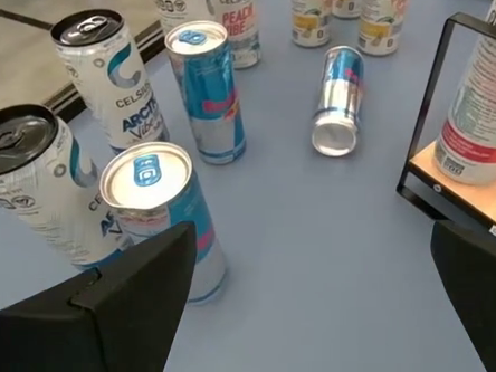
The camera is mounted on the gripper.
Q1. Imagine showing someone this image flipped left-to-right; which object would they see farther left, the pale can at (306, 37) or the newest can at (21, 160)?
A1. the pale can

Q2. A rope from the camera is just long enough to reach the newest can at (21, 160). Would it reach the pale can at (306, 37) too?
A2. no

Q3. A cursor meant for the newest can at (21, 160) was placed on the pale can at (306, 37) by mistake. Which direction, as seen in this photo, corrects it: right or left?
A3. left

